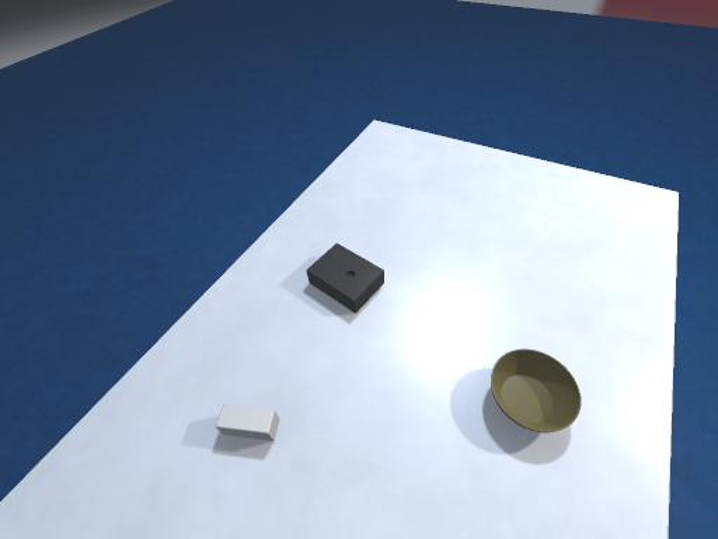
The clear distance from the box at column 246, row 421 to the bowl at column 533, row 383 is 21.4 centimetres.
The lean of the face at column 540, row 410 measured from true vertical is 89 degrees.
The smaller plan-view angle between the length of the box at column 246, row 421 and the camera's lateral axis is 7 degrees.
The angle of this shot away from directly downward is 40 degrees.
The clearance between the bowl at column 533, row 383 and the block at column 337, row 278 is 16.6 centimetres.
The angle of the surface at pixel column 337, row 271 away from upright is 90 degrees.
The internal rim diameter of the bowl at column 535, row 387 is 8.0 centimetres.
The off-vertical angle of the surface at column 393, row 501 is 90 degrees.
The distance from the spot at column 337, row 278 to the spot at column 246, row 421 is 19.1 centimetres.
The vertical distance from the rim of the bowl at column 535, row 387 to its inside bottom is 2.7 centimetres.
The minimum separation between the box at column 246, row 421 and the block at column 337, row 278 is 14.9 centimetres.
